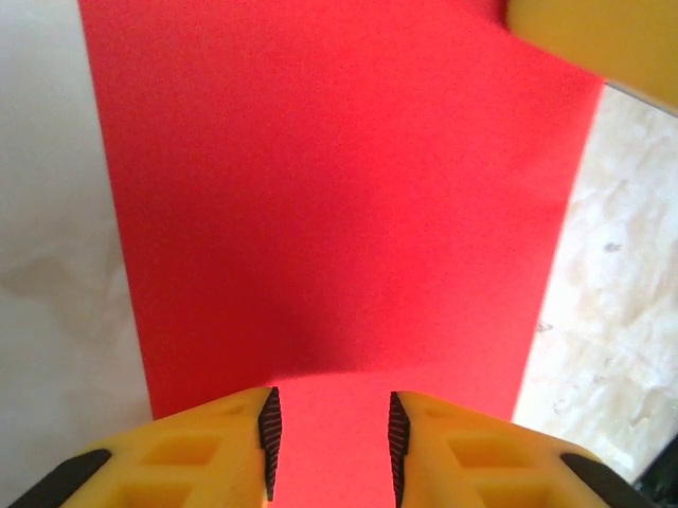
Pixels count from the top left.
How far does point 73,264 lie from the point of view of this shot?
about 73 millimeters
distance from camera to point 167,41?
about 72 millimeters
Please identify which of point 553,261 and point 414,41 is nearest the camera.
point 414,41
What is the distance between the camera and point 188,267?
about 84 millimeters
